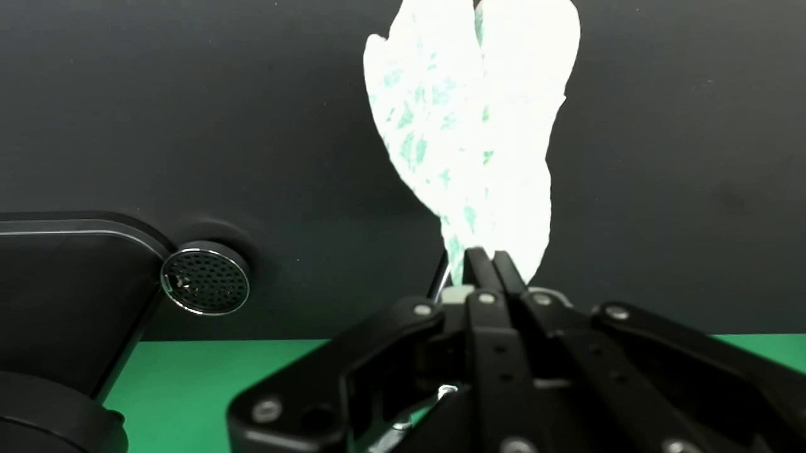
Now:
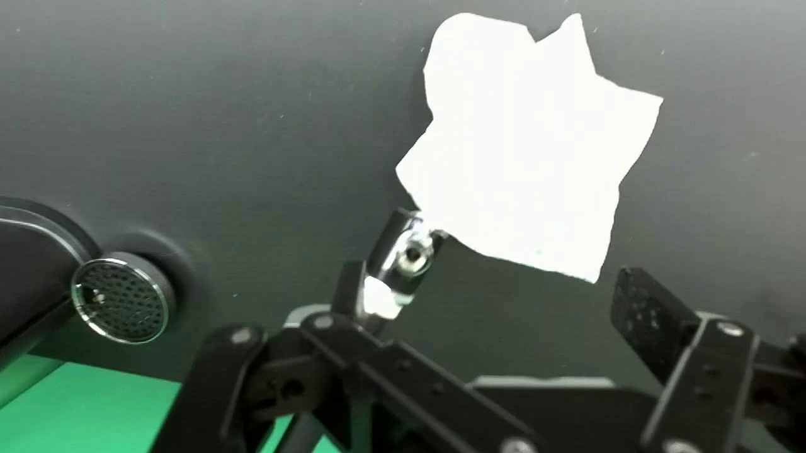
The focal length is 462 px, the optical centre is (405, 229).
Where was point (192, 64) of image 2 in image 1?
[240, 70]
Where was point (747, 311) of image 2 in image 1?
[711, 200]
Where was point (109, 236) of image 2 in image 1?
[178, 230]
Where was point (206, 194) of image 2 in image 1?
[264, 179]
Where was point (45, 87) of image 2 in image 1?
[104, 109]
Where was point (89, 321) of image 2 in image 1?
[180, 303]
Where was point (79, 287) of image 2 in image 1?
[166, 276]
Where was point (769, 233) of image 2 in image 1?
[725, 138]
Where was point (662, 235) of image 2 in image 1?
[644, 153]
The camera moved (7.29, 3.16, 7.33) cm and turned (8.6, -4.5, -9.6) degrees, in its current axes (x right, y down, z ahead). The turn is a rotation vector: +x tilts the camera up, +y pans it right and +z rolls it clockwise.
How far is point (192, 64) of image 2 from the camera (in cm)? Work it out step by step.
Same point in image 1: (240, 70)
Lens distortion: small
Corrected for the turn = (240, 70) rotated by (-8.6, 4.5, 9.6) degrees = (307, 126)
Parallax in x = 307 - 192 = 115 px
Pixels from centre = 307 - 405 = -98 px
Depth = (focal length × move right - pixels from centre × move ahead) / parallax = (462 × 7.29 - (-98) × 7.33) / 115 = (3367.98 - (-718.34)) / 115 = 4086.32 / 115 = 35.5 cm
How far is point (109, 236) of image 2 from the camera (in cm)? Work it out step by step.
Same point in image 1: (178, 230)
Lens distortion: small
Corrected for the turn = (178, 230) rotated by (-8.6, 4.5, 9.6) degrees = (217, 264)
Parallax in x = 217 - 109 = 108 px
Pixels from centre = 217 - 405 = -188 px
Depth = (focal length × move right - pixels from centre × move ahead) / parallax = (462 × 7.29 - (-188) × 7.33) / 108 = (3367.98 - (-1378.04)) / 108 = 4746.02 / 108 = 43.9 cm
